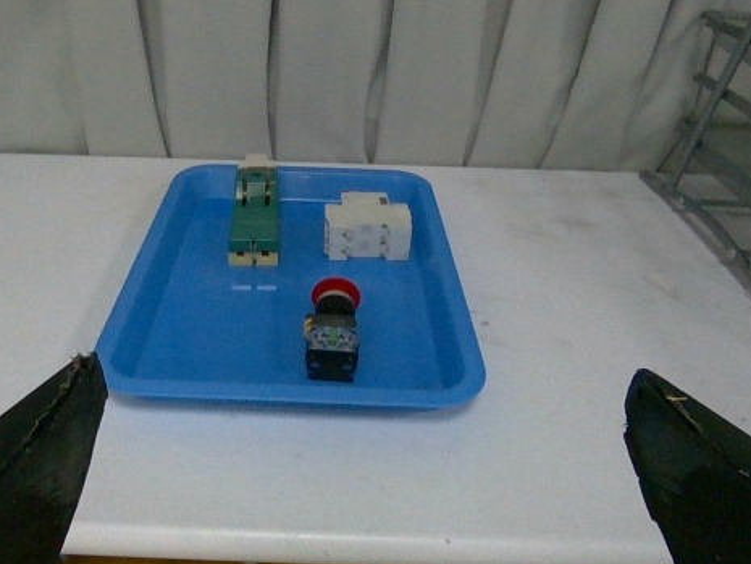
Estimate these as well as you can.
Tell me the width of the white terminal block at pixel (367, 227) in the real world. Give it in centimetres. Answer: Around 7.6 centimetres, I'd say.
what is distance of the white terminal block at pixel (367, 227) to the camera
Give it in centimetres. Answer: Somewhere near 57.8 centimetres.
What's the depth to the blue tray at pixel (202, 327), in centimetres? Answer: Estimated at 50.8 centimetres.
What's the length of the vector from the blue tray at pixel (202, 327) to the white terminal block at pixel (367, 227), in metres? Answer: Looks like 0.173 metres.
